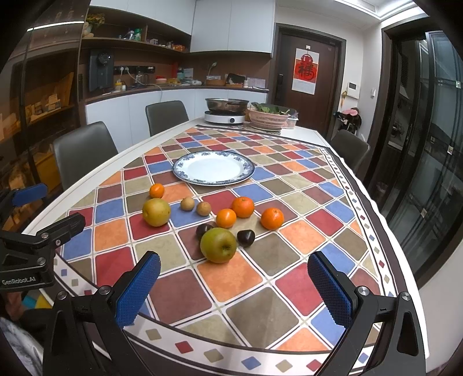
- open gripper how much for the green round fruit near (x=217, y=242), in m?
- About 0.048m.
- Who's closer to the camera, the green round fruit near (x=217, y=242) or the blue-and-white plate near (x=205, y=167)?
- The green round fruit.
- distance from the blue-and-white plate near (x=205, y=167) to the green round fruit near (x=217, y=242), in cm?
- About 30.0cm.
